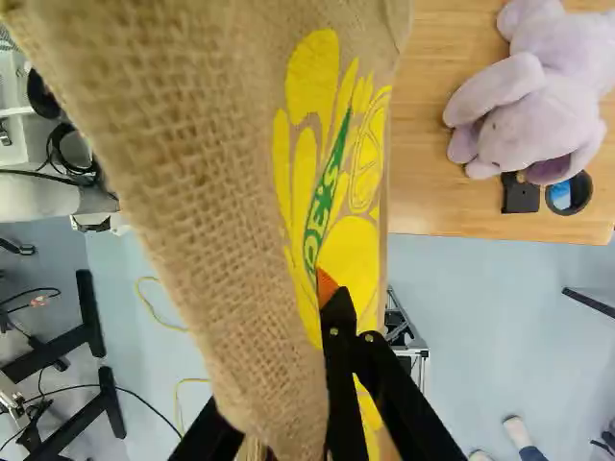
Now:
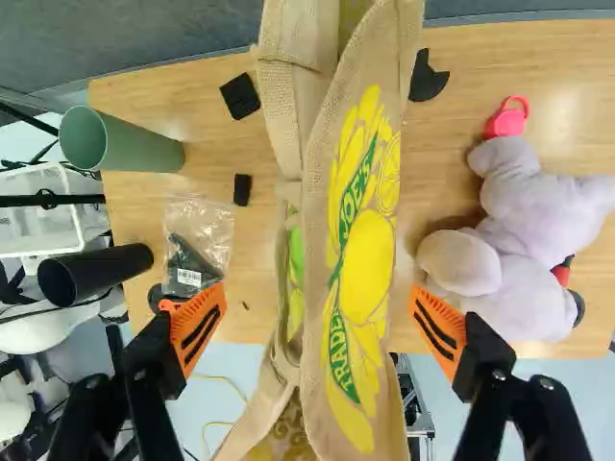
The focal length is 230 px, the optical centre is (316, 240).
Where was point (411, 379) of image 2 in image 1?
[402, 315]
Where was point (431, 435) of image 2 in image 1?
[425, 354]
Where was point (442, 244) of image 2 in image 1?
[478, 77]
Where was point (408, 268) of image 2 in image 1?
[431, 138]
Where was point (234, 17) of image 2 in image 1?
out of view
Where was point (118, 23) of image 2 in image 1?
out of view
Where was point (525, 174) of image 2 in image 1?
[553, 15]
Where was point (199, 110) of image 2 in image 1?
out of view
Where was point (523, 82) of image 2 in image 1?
out of view
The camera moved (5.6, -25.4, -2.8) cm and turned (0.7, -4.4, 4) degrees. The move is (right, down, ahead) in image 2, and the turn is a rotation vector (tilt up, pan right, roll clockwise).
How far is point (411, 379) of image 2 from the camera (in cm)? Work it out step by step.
In image 1: (402, 315)
Lens distortion: small
Corrected for the turn = (402, 315) rotated by (-0.7, 4.4, -4) degrees = (429, 314)
Disparity in y = 314 − 379 = -65 px
Pixels from centre = 314 − 240 = 74 px
Depth = (focal length × move down − pixels from centre × move ahead) ÷ disparity = (230 × (-25.4) − 74 × (-2.8)) ÷ (-65) = (-5842 − (-207.2)) ÷ (-65) = -5634.8 ÷ (-65) = 86.7 cm
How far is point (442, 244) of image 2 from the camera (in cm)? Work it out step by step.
In image 1: (478, 77)
Lens distortion: small
Corrected for the turn = (478, 77) rotated by (-0.7, 4.4, -4) degrees = (492, 60)
Disparity in y = 60 − 244 = -184 px
Pixels from centre = 60 − 240 = -180 px
Depth = (focal length × move down − pixels from centre × move ahead) ÷ disparity = (230 × (-25.4) − (-180) × (-2.8)) ÷ (-184) = (-5842 − 504) ÷ (-184) = -6346 ÷ (-184) = 34.5 cm
